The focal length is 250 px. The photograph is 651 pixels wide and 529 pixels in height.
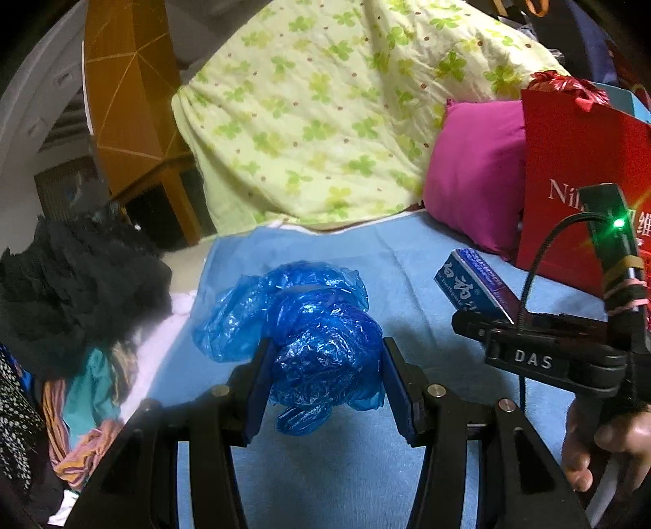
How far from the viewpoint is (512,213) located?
365 millimetres

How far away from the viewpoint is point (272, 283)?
139 mm

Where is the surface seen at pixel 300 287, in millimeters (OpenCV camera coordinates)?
(-13, 4, 128)

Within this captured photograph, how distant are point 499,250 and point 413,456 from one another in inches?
16.31

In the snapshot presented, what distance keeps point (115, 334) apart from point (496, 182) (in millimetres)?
925

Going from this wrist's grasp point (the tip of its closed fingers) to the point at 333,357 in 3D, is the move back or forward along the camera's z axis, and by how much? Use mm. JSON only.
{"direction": "back", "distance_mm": 33}

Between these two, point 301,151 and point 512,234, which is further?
point 301,151

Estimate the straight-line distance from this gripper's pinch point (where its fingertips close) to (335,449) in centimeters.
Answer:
18.4

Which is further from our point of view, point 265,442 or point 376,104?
point 376,104

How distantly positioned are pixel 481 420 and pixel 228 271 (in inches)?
26.08

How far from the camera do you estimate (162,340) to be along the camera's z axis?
0.526 meters

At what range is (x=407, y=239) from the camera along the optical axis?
0.583 meters

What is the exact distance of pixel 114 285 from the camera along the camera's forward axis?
1.472 ft

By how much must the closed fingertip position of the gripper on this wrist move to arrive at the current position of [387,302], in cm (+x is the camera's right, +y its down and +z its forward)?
(10.4, 0.4, 28.1)

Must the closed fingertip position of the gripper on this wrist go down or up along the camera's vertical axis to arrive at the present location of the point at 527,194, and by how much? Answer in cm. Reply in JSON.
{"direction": "up", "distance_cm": 17.2}

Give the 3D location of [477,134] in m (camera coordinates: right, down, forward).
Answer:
(0.335, -0.316, 0.405)

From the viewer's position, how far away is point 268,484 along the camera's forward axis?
0.677 feet

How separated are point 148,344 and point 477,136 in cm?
94.6

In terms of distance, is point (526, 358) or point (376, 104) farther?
point (376, 104)

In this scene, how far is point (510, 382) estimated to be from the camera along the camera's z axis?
0.719ft

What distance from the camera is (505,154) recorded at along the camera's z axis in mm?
342

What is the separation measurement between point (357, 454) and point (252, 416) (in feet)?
0.703

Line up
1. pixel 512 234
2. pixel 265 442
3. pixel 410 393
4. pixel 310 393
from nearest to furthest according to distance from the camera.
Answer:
pixel 410 393 < pixel 310 393 < pixel 265 442 < pixel 512 234

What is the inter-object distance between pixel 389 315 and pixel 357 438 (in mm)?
200

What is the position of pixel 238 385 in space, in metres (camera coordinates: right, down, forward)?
(-0.030, 0.037, 0.078)

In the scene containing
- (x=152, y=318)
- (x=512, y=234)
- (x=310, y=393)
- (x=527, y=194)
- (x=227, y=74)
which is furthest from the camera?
(x=227, y=74)

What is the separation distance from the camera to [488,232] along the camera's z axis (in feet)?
1.380
